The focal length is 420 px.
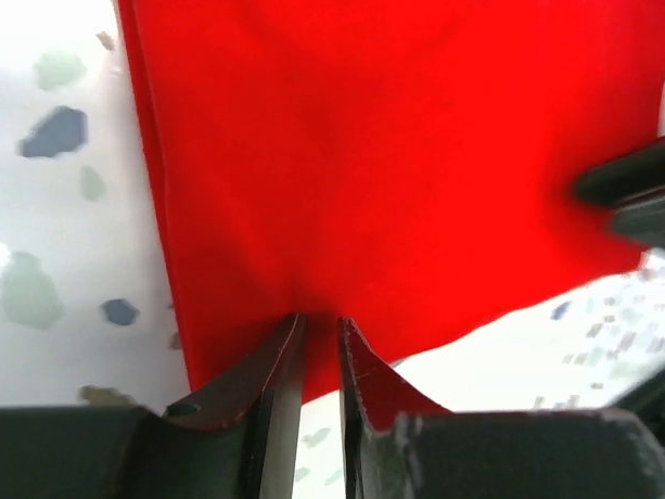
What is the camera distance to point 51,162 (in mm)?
102

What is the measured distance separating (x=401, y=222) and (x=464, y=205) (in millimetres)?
34

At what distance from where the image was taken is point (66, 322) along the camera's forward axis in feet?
0.373

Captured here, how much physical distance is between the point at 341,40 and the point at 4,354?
0.409ft

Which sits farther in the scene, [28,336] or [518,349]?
[518,349]

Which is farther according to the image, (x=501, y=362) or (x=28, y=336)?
(x=501, y=362)

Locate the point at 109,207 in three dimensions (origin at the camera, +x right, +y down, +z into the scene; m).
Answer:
(-0.058, -0.011, 0.111)

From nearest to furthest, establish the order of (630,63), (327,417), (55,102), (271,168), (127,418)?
1. (127,418)
2. (55,102)
3. (271,168)
4. (327,417)
5. (630,63)

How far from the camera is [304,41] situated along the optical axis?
0.393 ft

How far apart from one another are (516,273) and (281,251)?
0.132 meters

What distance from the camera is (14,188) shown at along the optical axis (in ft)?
0.327

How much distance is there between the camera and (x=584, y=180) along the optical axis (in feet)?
0.659

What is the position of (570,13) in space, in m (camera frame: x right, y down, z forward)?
(0.102, -0.101, 0.178)

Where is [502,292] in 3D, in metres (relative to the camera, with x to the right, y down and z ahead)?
(0.085, 0.021, 0.209)

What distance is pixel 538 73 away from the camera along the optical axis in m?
0.177

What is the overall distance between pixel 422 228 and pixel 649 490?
140mm

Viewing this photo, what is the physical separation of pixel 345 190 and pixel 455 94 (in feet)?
0.188

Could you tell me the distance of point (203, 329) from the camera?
13.2cm

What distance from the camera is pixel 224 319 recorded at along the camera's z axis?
5.26 inches

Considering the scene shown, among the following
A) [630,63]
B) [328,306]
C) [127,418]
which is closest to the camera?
[127,418]

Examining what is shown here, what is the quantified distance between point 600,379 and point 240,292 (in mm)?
328

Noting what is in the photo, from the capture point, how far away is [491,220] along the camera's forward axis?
7.41 inches

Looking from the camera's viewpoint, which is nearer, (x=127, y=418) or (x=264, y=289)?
(x=127, y=418)
